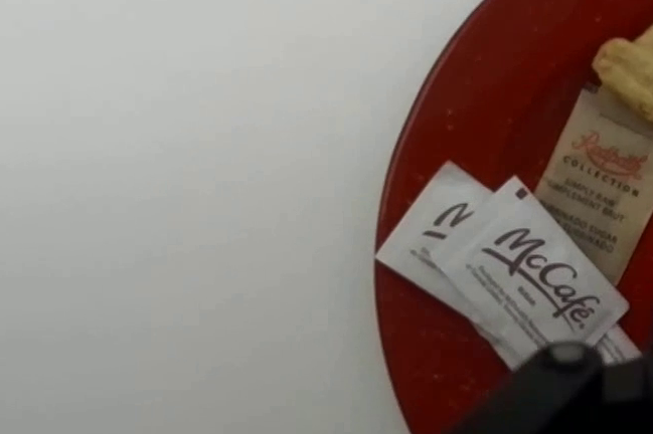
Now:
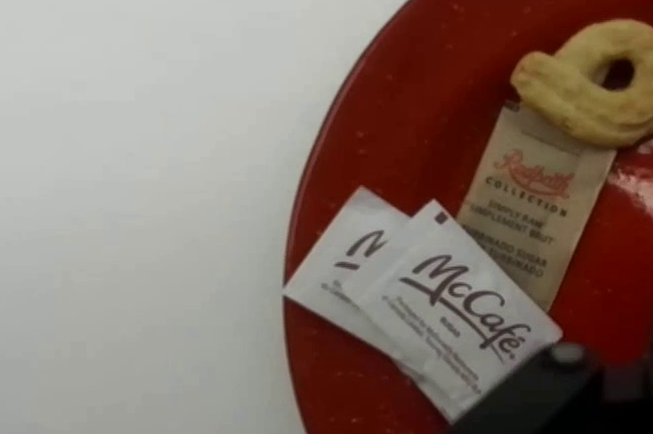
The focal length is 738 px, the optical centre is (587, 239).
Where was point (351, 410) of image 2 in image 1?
[433, 367]
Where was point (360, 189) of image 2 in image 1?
[448, 163]
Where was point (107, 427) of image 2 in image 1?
[211, 368]
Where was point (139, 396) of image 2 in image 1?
[240, 342]
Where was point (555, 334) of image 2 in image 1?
[622, 307]
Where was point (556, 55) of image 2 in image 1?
[637, 42]
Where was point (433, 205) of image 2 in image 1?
[514, 181]
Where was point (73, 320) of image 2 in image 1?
[183, 271]
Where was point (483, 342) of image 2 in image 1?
[556, 311]
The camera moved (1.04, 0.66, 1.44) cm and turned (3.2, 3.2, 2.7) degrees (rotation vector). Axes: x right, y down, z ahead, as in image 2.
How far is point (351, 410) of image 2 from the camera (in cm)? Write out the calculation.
Same point in image 1: (433, 367)
Lens distortion: small
With the camera's turn undone = (433, 367) rotated by (-3.2, -3.2, -2.7) degrees = (395, 420)
Parallax in x = 395 − 351 = 44 px
Pixels from centre = 395 − 587 = -192 px
Depth = (focal length × move right − pixels from centre × move ahead) / parallax = (738 × 1.04 − (-192) × 1.44) / 44 = (767.52 − (-276.48)) / 44 = 1044 / 44 = 23.7 cm
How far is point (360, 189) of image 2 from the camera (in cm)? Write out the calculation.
Same point in image 1: (448, 163)
Lens distortion: small
With the camera's turn undone = (448, 163) rotated by (-3.2, -3.2, -2.7) degrees = (403, 211)
Parallax in x = 403 − 360 = 43 px
Pixels from centre = 403 − 587 = -184 px
Depth = (focal length × move right − pixels from centre × move ahead) / parallax = (738 × 1.04 − (-184) × 1.44) / 43 = (767.52 − (-264.96)) / 43 = 1032.48 / 43 = 24.0 cm
